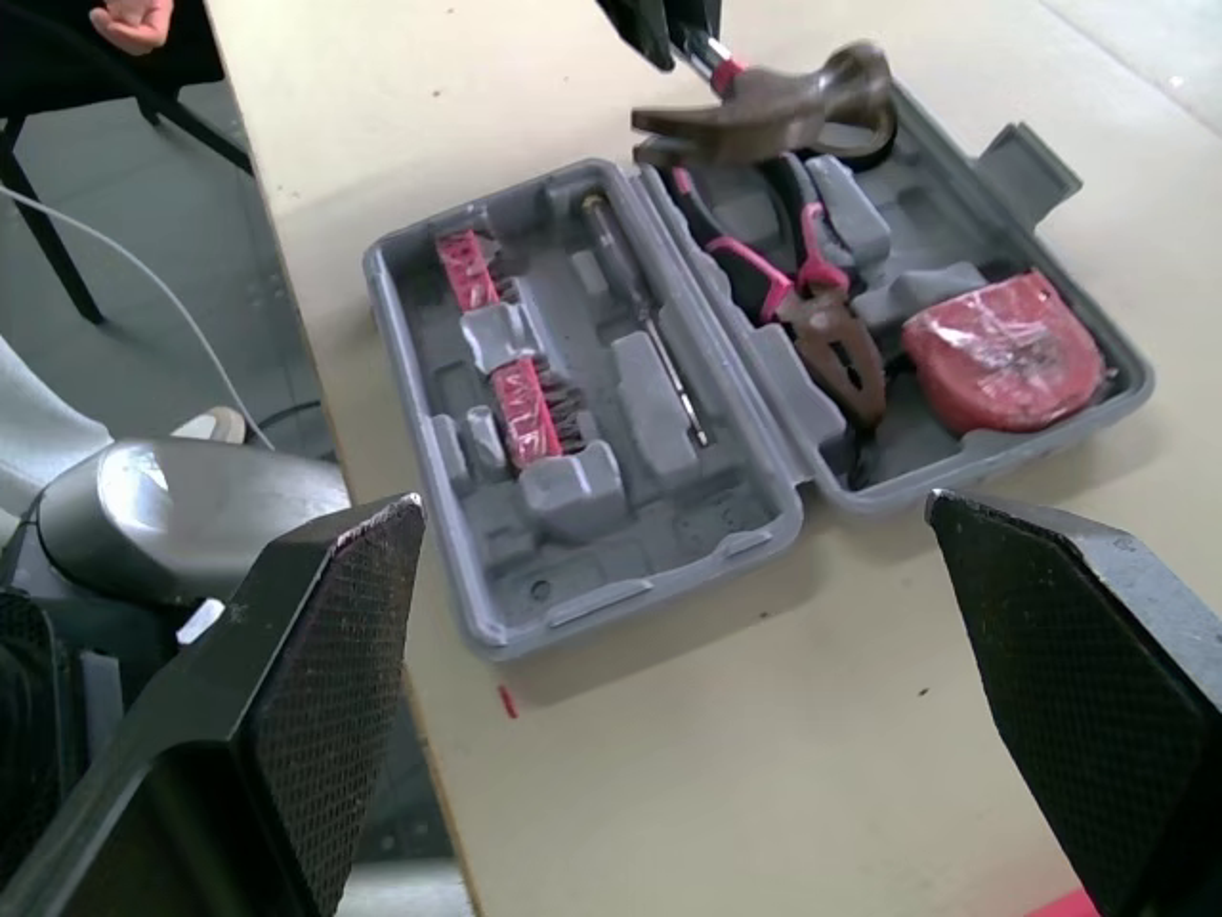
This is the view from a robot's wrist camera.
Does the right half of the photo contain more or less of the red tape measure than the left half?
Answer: More.
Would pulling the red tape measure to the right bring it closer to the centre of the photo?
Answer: No.
